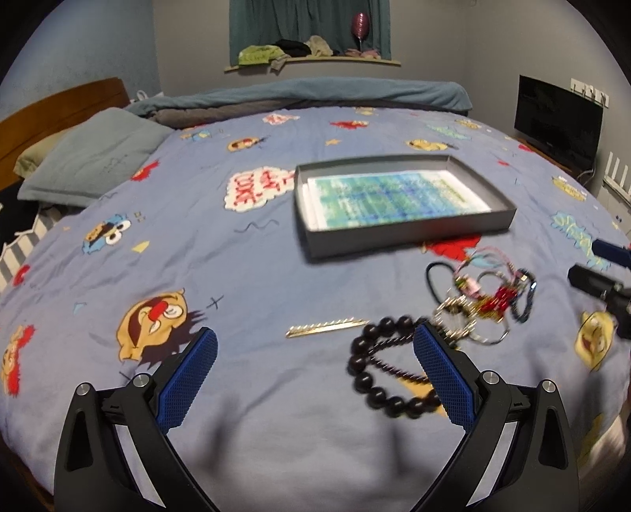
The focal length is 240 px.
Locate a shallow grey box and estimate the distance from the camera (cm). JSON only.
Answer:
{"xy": [410, 232], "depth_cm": 24.9}

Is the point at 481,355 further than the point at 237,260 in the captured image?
No

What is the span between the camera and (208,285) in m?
0.241

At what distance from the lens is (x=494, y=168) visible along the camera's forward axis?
43.1cm

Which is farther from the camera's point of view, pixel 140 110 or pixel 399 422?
pixel 140 110

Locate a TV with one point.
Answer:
(556,118)

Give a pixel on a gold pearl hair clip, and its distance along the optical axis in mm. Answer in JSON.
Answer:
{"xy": [327, 327], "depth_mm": 196}

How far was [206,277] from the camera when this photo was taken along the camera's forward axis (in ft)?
0.818

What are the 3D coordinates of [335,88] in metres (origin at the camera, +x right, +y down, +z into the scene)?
(0.096, -0.826, 0.951)

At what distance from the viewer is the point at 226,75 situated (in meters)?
1.604

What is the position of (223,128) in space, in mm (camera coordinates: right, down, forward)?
(-347, -498, 776)

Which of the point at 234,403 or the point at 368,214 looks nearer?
the point at 234,403

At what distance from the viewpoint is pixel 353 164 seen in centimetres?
38.3

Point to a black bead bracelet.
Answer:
(389, 372)

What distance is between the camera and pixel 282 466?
114mm

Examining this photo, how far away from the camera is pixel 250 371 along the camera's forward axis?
0.549ft

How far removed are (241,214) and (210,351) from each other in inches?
10.34

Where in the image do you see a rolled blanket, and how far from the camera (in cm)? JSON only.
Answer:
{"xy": [316, 95], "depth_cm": 95.2}

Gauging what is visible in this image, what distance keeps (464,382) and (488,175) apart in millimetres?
521

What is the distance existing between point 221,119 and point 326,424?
116.9 cm

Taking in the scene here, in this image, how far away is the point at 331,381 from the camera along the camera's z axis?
0.525 feet

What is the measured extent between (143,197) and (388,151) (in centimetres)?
54.7
